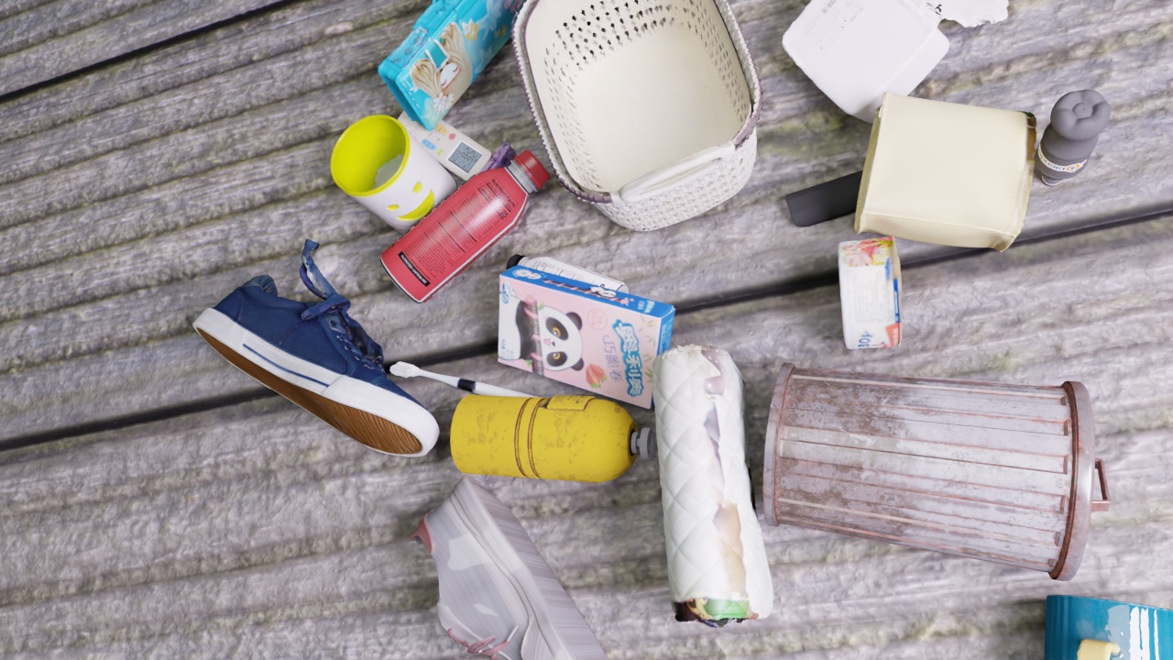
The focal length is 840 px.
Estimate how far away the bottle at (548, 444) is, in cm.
70.8
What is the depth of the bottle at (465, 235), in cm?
80.2
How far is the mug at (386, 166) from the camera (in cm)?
81.5
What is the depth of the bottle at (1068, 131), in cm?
62.6
